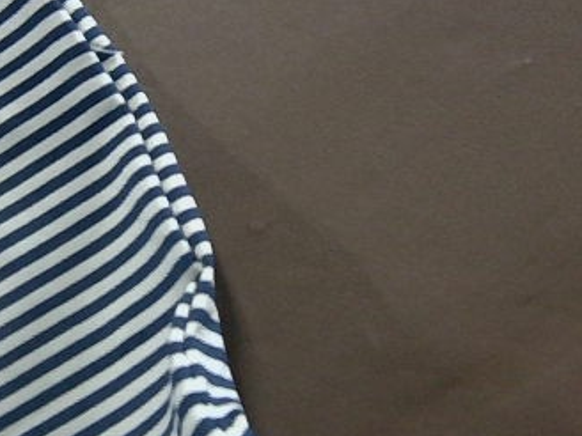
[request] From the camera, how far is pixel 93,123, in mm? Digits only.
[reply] 198
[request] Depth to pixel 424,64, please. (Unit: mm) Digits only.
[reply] 201
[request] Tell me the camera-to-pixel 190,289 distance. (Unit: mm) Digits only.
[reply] 194
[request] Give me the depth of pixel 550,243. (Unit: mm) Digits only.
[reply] 198
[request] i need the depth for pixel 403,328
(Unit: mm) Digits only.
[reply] 198
